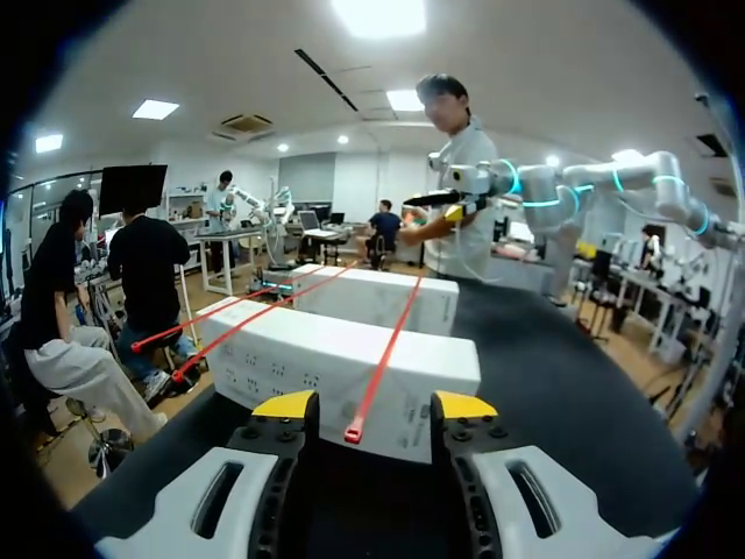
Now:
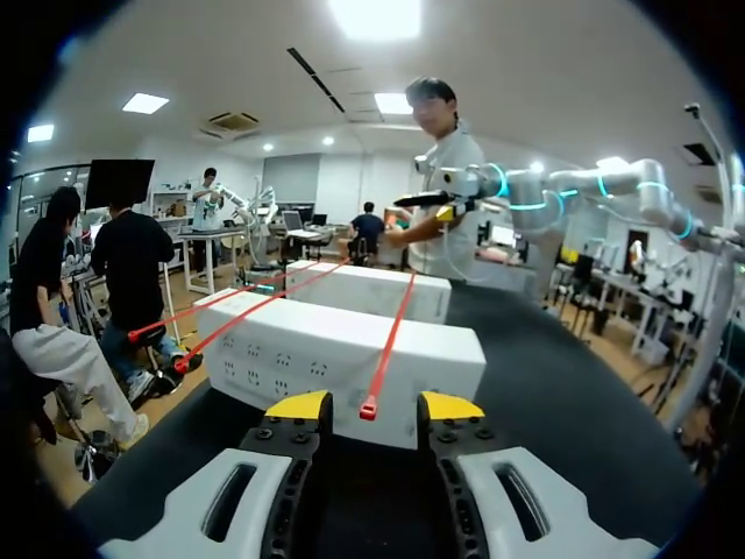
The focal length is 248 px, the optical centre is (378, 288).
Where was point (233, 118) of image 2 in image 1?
[246, 120]
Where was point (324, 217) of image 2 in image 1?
[341, 215]
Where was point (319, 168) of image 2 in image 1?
[335, 167]
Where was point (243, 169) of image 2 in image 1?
[259, 170]
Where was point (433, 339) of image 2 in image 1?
[430, 352]
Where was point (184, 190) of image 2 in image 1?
[200, 192]
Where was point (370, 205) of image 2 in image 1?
[387, 203]
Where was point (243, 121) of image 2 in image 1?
[256, 123]
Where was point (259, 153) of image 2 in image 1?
[274, 153]
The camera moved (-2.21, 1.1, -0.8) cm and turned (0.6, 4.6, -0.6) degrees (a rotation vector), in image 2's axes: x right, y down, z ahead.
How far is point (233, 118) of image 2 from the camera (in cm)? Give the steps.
Match in image 1: (246, 120)
Lens distortion: too large to triangulate
Estimated depth ≈ 271.7 cm
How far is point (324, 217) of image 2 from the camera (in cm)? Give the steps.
Match in image 1: (341, 215)
Lens distortion: small
Corrected for the turn = (341, 215) rotated by (-0.6, -4.6, 0.6) degrees = (321, 216)
Shift in x = 321 − 324 = -3 px, too small to triangulate
Estimated depth ≈ 531.9 cm
